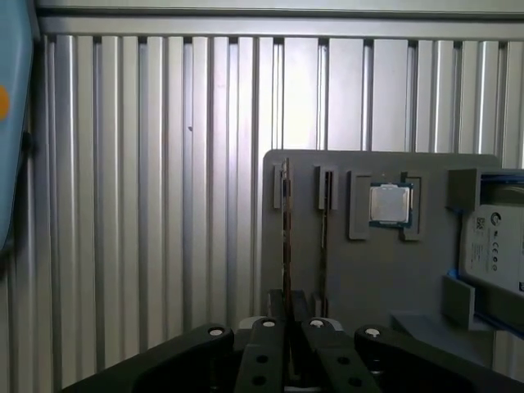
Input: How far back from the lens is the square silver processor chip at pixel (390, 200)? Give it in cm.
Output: 27.0 centimeters.
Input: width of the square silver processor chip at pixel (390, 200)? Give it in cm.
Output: 3.2 centimeters.
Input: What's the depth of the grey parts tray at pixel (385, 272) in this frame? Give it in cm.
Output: 28.2 centimeters.
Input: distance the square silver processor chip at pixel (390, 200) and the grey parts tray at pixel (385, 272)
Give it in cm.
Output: 6.4 centimeters.
